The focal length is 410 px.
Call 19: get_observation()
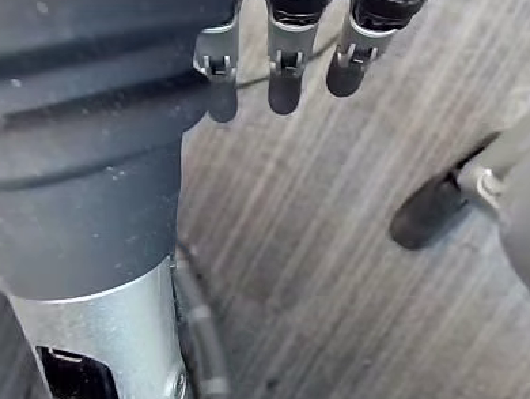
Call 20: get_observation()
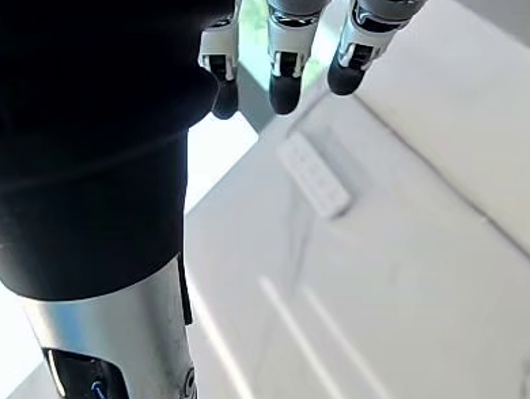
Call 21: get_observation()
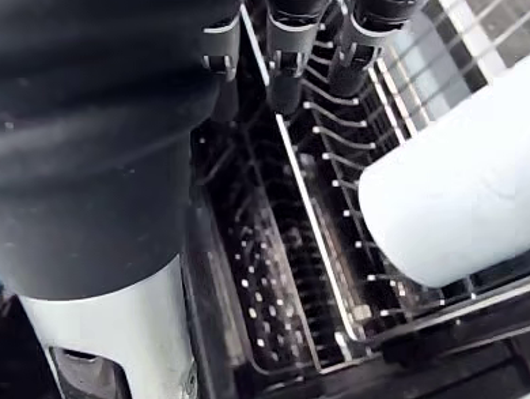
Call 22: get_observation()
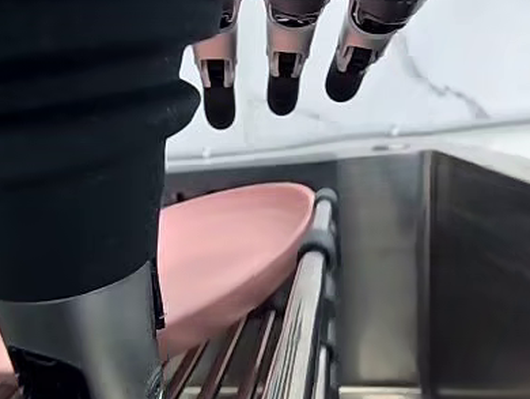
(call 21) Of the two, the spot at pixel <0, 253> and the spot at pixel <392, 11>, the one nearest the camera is the spot at pixel <0, 253>.
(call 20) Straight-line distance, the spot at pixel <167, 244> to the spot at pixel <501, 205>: 0.60 meters.
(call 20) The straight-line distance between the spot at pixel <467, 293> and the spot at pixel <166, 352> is 0.69 meters.
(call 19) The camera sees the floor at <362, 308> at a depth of 0.59 meters.
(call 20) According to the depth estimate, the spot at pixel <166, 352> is 0.07 meters from the camera.
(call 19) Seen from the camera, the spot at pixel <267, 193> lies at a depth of 0.63 meters.
